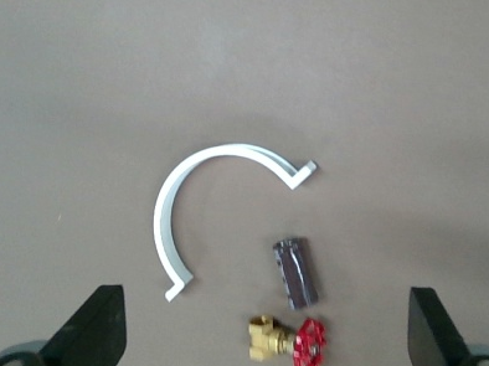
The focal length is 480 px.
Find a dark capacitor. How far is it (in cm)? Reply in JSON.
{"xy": [296, 272], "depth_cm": 45.3}
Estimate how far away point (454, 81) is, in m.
0.436
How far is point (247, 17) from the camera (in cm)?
47.0
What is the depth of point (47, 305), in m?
0.535
